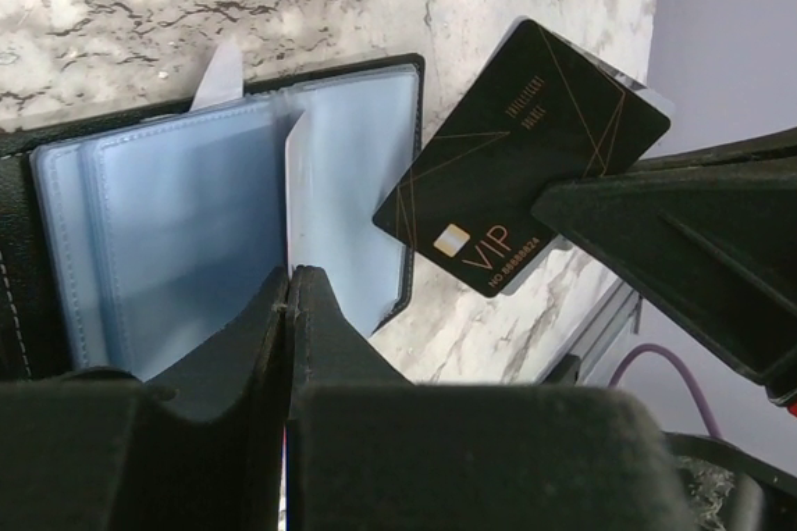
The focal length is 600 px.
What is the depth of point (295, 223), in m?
0.18
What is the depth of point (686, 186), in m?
0.17
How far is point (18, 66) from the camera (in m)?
0.12
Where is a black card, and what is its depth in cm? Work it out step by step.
Pixel: (548, 124)
Opposite edges: (446, 270), (598, 68)
Apparent size = √((598 - 446)² + (270 - 68)²) = 253 px
Actual size ≈ 8.4 cm
Depth = focal length · actual size / apparent size = 600 · 8.4 / 253 = 19.9 cm
